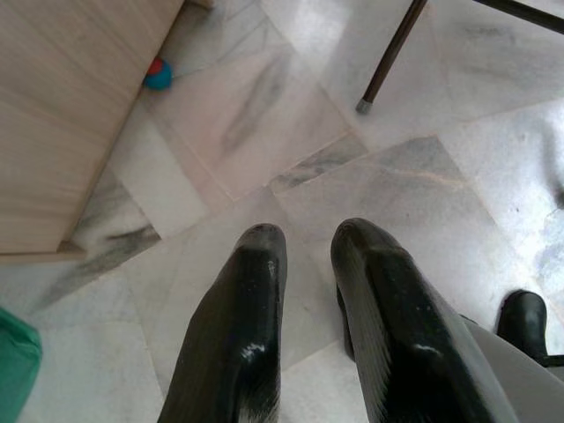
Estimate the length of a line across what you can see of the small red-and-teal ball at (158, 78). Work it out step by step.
Real span ~ 6.2 cm
Edges: (153, 90), (167, 62)
Apparent span = sqrt((167 - 153)**2 + (90 - 62)**2) = 31 px
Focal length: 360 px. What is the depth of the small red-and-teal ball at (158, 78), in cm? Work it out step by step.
Depth = focal length * real span / apparent span = 360 * 6.2 / 31 = 72.0 cm
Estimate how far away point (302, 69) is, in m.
0.727
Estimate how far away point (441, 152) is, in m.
0.679
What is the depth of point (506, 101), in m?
0.681
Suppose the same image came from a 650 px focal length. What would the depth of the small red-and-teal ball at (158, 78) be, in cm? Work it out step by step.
Depth = focal length * real span / apparent span = 650 * 6.2 / 31 = 130.0 cm
